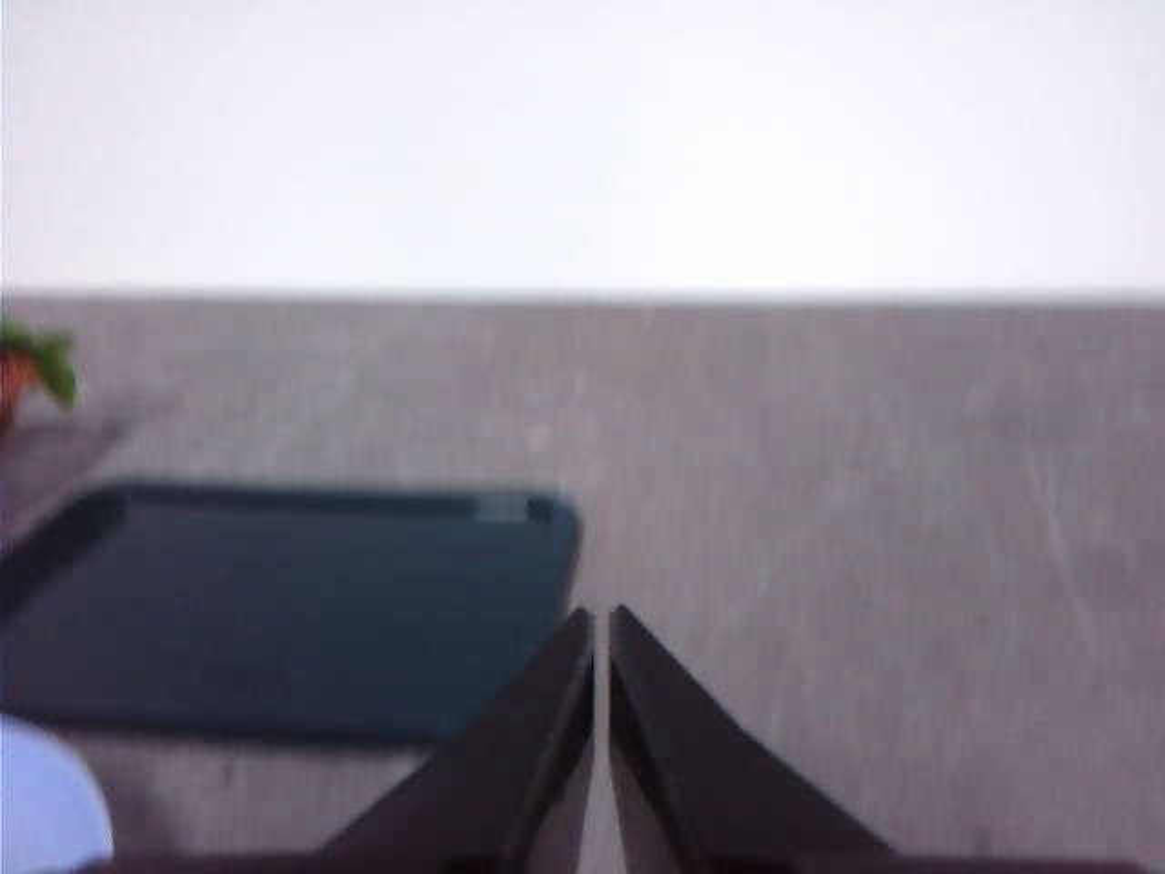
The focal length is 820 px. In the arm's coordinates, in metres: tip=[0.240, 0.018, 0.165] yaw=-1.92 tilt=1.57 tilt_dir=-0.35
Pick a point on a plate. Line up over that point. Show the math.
Plate: pixel (48, 811)
Where the gripper would land: below the image
Gap right in the image ≈ -0.185 m
Gap up in the image ≈ 0.098 m
Image right, in the arm's axes = (cos(yaw), sin(yaw)) = (cos(-1.92), sin(-1.92)) = (-0.342, -0.940)
Image up, in the arm's axes = (-sin(yaw), cos(yaw)) = (0.940, -0.342)
Move = gap right × image right + gap up × image up = -0.185 × (-0.342, -0.940) + 0.098 × (0.940, -0.342) = (0.155, 0.140) m
New position = tip + move = (0.240, 0.018) + (0.155, 0.140) = (0.395, 0.158) m
Distance to move = √(0.155² + 0.140²) = 0.209 m
Lined up to begin with (within 0.02 m)? 0.209 ≥ 0.02, so no
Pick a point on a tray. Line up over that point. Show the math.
Tray: pixel (275, 610)
Where the gripper would land: below the image
Gap right in the image ≈ -0.148 m
Gap up in the image ≈ 0.202 m
Image right, in the arm's axes = (cos(yaw), sin(yaw)) = (cos(-1.92), sin(-1.92)) = (-0.342, -0.940)
Image up, in the arm's axes = (-sin(yaw), cos(yaw)) = (0.940, -0.342)
Move = gap right × image right + gap up × image up = -0.148 × (-0.342, -0.940) + 0.202 × (0.940, -0.342) = (0.240, 0.070) m
New position = tip + move = (0.240, 0.018) + (0.240, 0.070) = (0.480, 0.088) m
Distance to move = √(0.240² + 0.070²) = 0.250 m
Lined up to begin with (within 0.02 m)? 0.250 ≥ 0.02, so no
